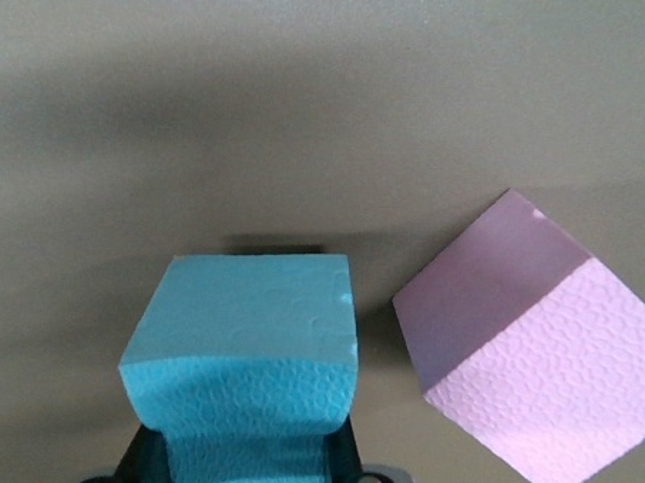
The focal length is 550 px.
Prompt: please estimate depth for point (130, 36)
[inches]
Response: approximately 6.8 inches

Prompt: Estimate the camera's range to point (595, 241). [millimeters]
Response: approximately 207 millimeters

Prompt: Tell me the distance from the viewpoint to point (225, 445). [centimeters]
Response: approximately 13.7 centimeters

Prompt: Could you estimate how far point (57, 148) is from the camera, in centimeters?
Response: approximately 18.5 centimeters

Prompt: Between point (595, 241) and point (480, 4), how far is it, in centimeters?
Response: approximately 9.5 centimeters

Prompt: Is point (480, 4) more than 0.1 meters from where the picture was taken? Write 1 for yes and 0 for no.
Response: 1

